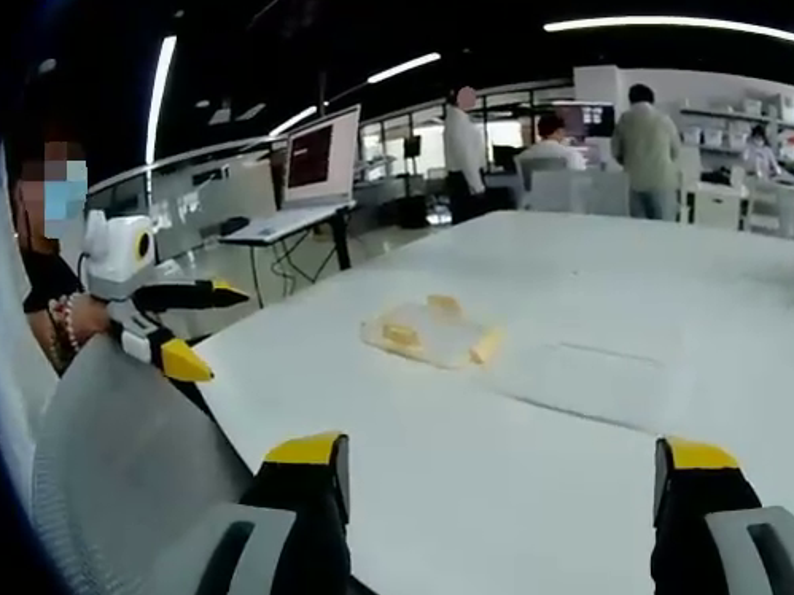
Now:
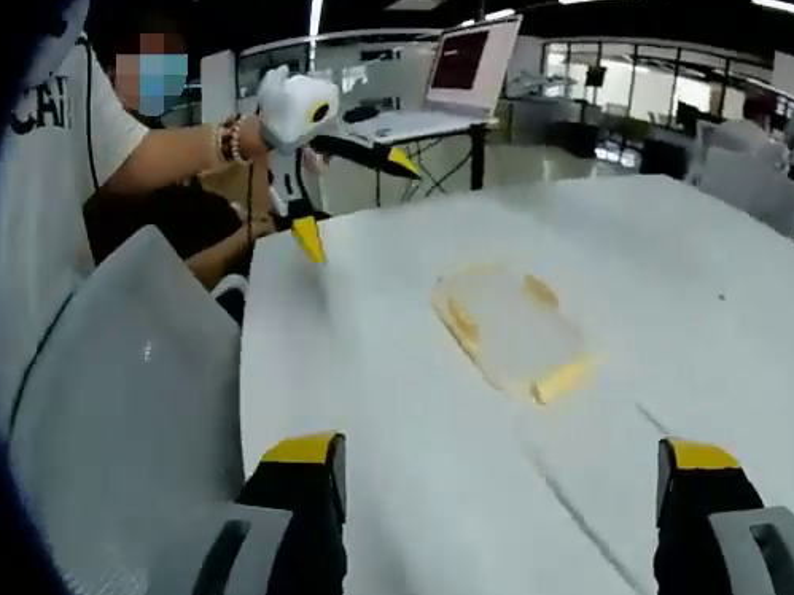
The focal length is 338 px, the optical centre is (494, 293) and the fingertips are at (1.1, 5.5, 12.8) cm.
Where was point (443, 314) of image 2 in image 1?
[377, 342]
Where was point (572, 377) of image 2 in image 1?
[492, 342]
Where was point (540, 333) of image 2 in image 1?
[456, 330]
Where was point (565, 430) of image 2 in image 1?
[508, 370]
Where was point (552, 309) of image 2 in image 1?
[456, 316]
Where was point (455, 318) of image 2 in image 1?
[393, 338]
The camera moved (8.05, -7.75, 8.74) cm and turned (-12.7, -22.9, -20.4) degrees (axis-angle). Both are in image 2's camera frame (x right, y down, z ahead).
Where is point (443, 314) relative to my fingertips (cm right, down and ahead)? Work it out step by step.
Same point in image 1: (377, 342)
Lens distortion: too large to triangulate
Depth ≈ 35.4 cm
Right of the camera = (x − centre x) × depth ÷ focal length = (443 − 494) × 35.4 ÷ 338 = -5.3 cm
Down from the camera = (y − centre y) × depth ÷ focal length = (314 − 293) × 35.4 ÷ 338 = 2.2 cm
From the fingertips = (right, down, depth) − fingertips = (-5.3, 2.2, 35.4) − (1.1, 5.5, 12.8) = (-6.4, -3.3, 22.6) cm
Would closing now pinch that exact spot? no
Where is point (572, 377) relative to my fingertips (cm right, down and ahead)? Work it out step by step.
Same point in image 1: (492, 342)
Lens distortion: small
With the camera's turn undone = (492, 342) rotated by (12.7, 22.9, 20.4) degrees = (626, 289)
Parallax in y = 289 − 377 = -88 px
Pixels from centre = 289 − 293 = -4 px
Depth = (focal length × move down − pixels from centre × move ahead) ÷ parallax = (338 × (-7.75) − (-4) × 8.74) ÷ (-88) = (-2619.5 − (-34.96)) ÷ (-88) = -2584.54 ÷ (-88) = 29.4 cm
Right of the camera ≈ 7.0 cm
Down from the camera ≈ 7.6 cm
From the fingertips = (right, down, depth) − fingertips = (7.0, 7.6, 29.4) − (1.1, 5.5, 12.8) = (5.9, 2.1, 16.6) cm
Would closing now pinch that exact spot? no
